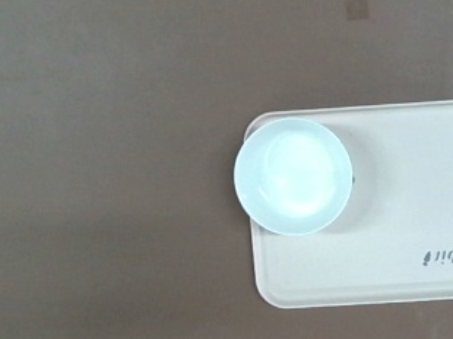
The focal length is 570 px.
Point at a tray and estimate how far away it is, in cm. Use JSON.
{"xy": [452, 205], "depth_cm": 62.6}
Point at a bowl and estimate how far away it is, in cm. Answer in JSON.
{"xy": [294, 176], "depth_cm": 60.7}
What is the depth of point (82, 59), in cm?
61.1
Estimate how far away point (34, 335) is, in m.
0.663
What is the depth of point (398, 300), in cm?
64.4
